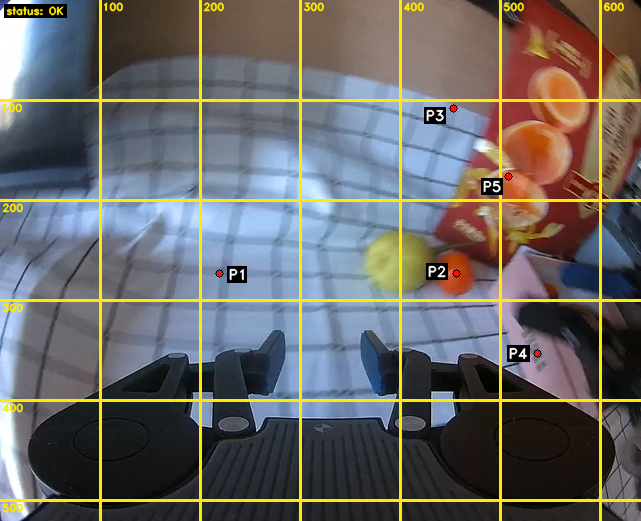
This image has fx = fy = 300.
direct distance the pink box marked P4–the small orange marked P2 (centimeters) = 12.2
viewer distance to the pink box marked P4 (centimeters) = 22.9
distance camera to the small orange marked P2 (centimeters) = 27.8
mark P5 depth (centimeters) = 27.7
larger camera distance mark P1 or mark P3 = mark P3
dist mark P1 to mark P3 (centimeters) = 32.4
